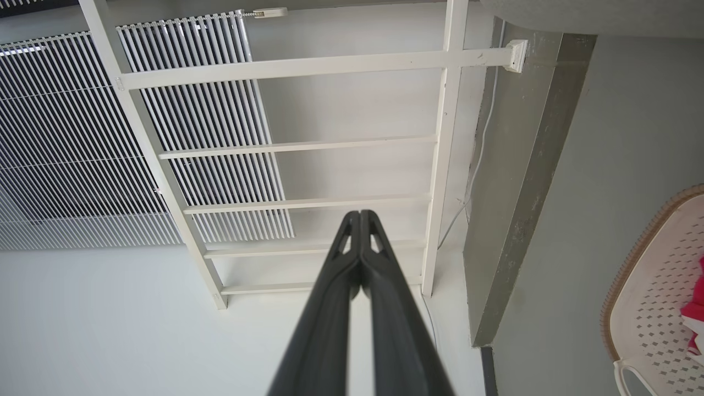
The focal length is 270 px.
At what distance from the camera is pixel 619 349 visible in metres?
0.354

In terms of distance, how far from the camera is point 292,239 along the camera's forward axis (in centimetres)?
111.8

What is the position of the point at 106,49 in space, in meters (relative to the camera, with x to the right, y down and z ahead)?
(-0.599, -0.361, 0.628)

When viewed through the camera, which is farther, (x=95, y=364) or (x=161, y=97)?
(x=95, y=364)

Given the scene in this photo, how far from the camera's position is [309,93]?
92.4 centimetres

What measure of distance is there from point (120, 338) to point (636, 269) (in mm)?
1618

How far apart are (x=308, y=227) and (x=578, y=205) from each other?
0.900 meters

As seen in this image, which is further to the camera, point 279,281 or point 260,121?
point 279,281

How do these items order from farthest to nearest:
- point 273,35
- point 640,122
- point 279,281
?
point 279,281 > point 273,35 > point 640,122

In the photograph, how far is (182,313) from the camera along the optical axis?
1110 millimetres

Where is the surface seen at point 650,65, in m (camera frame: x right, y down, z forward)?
(0.479, -0.211, 0.403)

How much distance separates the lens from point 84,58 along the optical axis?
746mm

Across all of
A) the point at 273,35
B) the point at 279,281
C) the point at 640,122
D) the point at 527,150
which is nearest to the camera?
the point at 640,122

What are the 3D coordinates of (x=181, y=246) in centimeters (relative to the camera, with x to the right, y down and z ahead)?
(-77.9, 22.9, 122.0)

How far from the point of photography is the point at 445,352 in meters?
1.020

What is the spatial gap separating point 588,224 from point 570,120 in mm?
228

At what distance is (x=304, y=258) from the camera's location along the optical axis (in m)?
1.120

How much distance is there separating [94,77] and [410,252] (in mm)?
1220

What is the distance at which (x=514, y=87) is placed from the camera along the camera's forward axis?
0.670 meters

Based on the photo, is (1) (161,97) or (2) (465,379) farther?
(2) (465,379)

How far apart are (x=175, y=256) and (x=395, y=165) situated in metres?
1.064

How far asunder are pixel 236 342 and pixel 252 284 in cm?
22.8

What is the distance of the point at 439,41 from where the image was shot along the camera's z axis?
836mm
